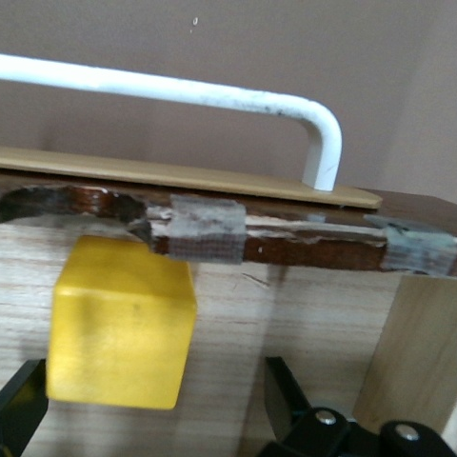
Would a line sliding down from the top of the photo reach the block seen at (122, 323) before the handle? Answer: no
Does moving the handle to the image centre require increasing its x-coordinate? Answer: yes
Is it false that the block seen at (122, 323) sits right of the photo's centre? Answer: yes
